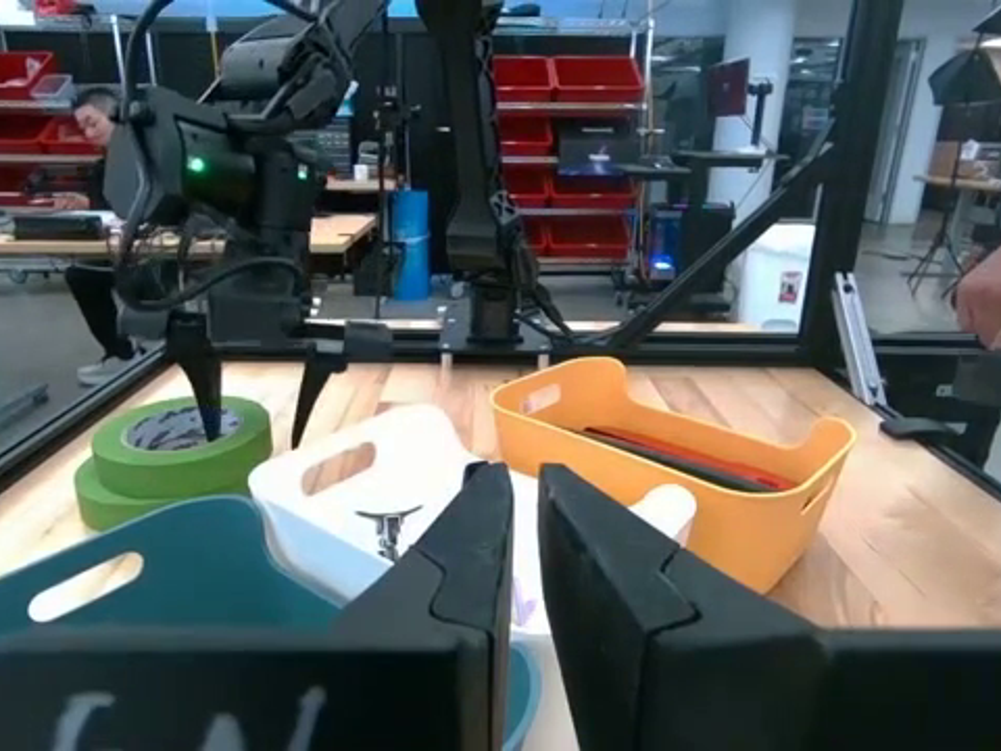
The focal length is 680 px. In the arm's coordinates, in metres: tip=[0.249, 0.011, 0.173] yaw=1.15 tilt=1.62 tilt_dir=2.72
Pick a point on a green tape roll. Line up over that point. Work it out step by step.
Green tape roll: pixel (157, 457)
Spot straight below the gripper: below the image
Gap right in the image ≈ -0.213 m
Gap up in the image ≈ 0.304 m
Image right, in the arm's axes = (cos(yaw), sin(yaw)) = (cos(1.15), sin(1.15)) = (0.408, 0.913)
Image up, in the arm's axes = (-sin(yaw), cos(yaw)) = (-0.913, 0.408)
Move = gap right · image right + gap up · image up = -0.213 · (0.408, 0.913) + 0.304 · (-0.913, 0.408) = (-0.364, -0.070) m
Goal = tip + move = (0.249, 0.011) + (-0.364, -0.070) = (-0.115, -0.059) m
Length of the move = √((-0.364)² + (-0.070)²) = 0.371 m
Lined up to begin with (within 0.02 m)? 0.371 ≥ 0.02, so no
